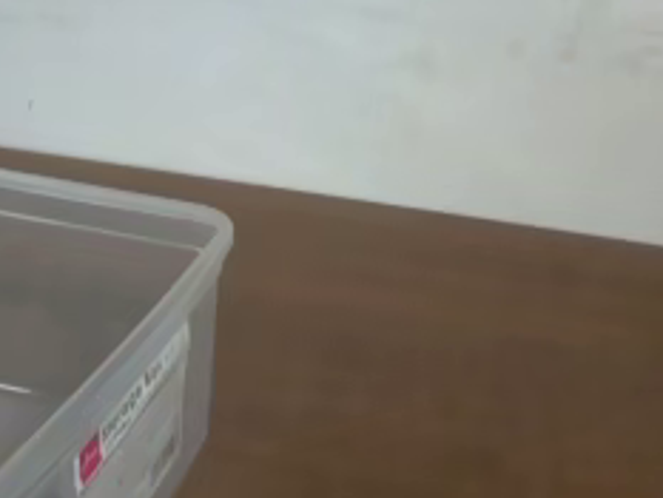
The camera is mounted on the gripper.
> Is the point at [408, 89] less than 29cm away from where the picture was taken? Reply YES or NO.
NO
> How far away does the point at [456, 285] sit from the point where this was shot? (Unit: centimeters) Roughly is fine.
53cm
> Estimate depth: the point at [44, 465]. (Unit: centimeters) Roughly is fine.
23cm
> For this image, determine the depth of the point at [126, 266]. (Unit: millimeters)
368mm
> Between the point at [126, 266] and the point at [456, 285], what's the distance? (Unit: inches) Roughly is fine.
9in
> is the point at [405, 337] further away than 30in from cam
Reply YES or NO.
NO
